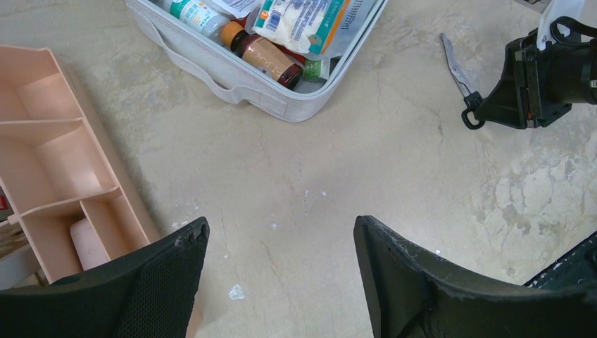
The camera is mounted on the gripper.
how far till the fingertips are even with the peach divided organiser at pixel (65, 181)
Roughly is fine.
116 mm
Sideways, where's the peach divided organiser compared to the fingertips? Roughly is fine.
left: 233 mm
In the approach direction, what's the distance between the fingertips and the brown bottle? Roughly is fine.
243 mm
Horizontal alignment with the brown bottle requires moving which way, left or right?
left
